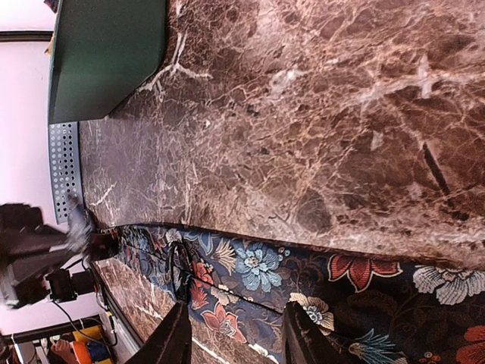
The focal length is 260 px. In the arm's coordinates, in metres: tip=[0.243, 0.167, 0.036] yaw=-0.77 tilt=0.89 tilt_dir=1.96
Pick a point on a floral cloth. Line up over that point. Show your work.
Floral cloth: at (383, 312)
Where the gripper would land: (278, 291)
Gap right in the picture ≈ 0.048 m
Gap up in the picture ≈ 0.009 m (as if seen from straight overhead; perspective puts the point's pixel below the landing spot)
Picture right, in the arm's axes = (cos(yaw), sin(yaw)) = (cos(-0.77), sin(-0.77)) = (0.718, -0.696)
Picture up, in the arm's axes = (-sin(yaw), cos(yaw)) = (0.696, 0.718)
Move = gap right * picture right + gap up * picture up = 0.048 * (0.718, -0.696) + 0.009 * (0.696, 0.718) = (0.041, -0.027) m
Target = tip + move = (0.243, 0.167) + (0.041, -0.027) = (0.284, 0.140) m
Length of the move = sqrt(0.041^2 + (-0.027)^2) = 0.049 m
Lined up already (within 0.02 m)? 0.049 >= 0.02, so no
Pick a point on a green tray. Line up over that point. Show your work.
Green tray: at (110, 42)
Where the gripper would land: (278, 291)
Gap right in the picture ≈ -0.103 m
Gap up in the picture ≈ 0.137 m
Picture right, in the arm's axes = (cos(yaw), sin(yaw)) = (cos(-0.77), sin(-0.77)) = (0.718, -0.696)
Picture up, in the arm's axes = (-sin(yaw), cos(yaw)) = (0.696, 0.718)
Move = gap right * picture right + gap up * picture up = -0.103 * (0.718, -0.696) + 0.137 * (0.696, 0.718) = (0.021, 0.170) m
Target = tip + move = (0.243, 0.167) + (0.021, 0.170) = (0.264, 0.337) m
Length of the move = sqrt(0.021^2 + 0.170^2) = 0.171 m
Lined up already (within 0.02 m)? 0.171 >= 0.02, so no
